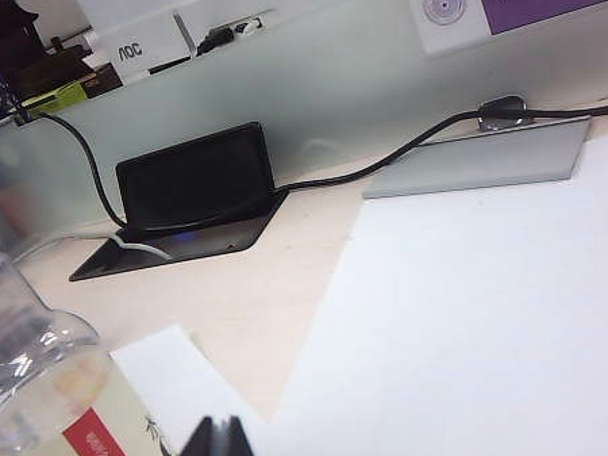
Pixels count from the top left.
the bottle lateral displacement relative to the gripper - 8.9 centimetres left.
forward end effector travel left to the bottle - 10.8 centimetres.
